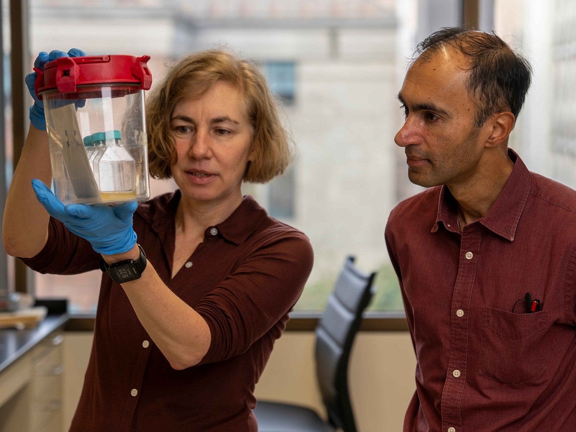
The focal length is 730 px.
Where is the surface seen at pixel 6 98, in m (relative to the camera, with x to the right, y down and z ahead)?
(-1.07, -0.45, 2.80)

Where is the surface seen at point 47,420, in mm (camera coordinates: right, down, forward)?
(-871, 742, 2668)

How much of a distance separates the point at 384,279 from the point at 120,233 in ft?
6.81

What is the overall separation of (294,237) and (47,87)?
0.56m

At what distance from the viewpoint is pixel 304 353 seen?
9.39 feet

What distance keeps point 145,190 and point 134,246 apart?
10cm

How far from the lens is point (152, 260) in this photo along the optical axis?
1407 millimetres

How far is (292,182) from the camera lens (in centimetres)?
304

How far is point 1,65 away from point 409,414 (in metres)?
2.13

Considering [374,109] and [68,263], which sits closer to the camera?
[68,263]

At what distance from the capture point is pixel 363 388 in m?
2.85

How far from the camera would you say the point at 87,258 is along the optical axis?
141cm

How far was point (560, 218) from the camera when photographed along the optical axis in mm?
1271

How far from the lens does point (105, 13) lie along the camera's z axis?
294cm

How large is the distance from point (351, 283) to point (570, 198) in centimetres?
125

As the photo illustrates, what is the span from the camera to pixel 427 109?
1257 mm

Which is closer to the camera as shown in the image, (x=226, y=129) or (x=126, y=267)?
(x=126, y=267)

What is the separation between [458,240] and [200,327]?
0.51 m

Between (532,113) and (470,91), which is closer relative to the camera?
(470,91)

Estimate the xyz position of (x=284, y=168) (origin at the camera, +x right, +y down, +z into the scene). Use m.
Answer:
(-0.01, -0.10, 1.55)

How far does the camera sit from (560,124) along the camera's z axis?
116 inches

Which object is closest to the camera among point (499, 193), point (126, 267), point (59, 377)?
point (126, 267)

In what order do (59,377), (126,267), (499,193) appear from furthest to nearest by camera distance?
(59,377) → (499,193) → (126,267)
